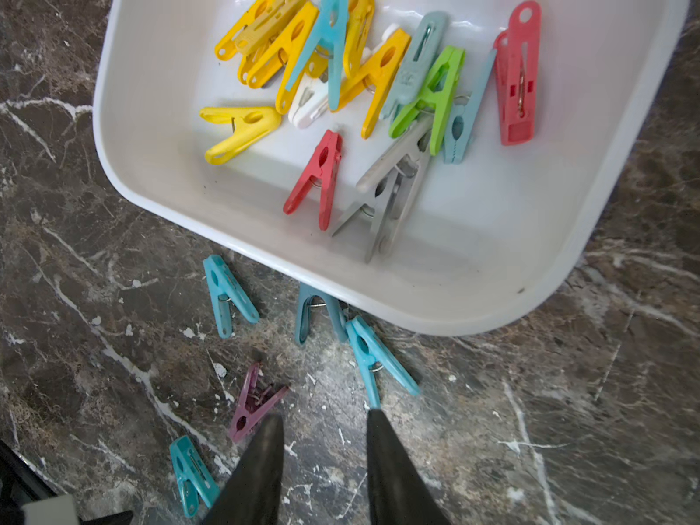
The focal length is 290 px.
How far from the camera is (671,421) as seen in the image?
163 mm

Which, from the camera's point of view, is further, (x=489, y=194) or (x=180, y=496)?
(x=180, y=496)

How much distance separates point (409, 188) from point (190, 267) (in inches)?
6.74

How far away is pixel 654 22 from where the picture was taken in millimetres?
105

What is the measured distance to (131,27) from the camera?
0.505 ft

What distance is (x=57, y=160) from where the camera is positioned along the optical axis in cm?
24.6

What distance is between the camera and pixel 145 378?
234 mm

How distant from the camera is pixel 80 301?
0.246m

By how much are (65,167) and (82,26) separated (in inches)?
4.51

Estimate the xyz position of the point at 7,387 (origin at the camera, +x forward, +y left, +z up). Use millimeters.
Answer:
(275, 359, -123)

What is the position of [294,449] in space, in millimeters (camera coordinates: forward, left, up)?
(207, 40, -124)

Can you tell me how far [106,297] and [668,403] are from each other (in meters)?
0.383

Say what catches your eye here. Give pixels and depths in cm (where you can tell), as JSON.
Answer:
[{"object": "purple peg", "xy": [255, 404], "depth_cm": 20.5}, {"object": "clothespins", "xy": [377, 91], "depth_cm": 17.2}, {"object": "storage box", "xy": [496, 272]}, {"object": "marble table", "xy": [41, 227], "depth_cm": 25.4}]

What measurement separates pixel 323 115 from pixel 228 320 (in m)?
0.150

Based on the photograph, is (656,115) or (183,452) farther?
(183,452)

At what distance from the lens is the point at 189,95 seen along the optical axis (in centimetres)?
20.0

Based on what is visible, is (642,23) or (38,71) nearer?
(642,23)

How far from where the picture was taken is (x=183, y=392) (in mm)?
226
